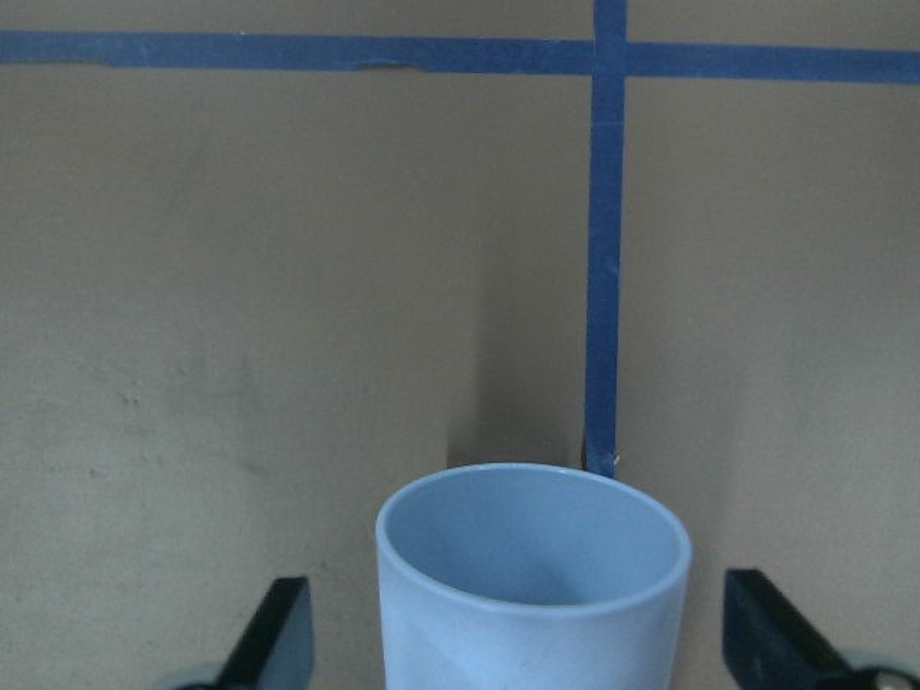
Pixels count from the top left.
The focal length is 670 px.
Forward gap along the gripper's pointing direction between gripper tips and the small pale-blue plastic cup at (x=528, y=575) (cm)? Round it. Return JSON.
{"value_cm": 4}
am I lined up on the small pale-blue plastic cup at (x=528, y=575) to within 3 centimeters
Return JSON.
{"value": true}
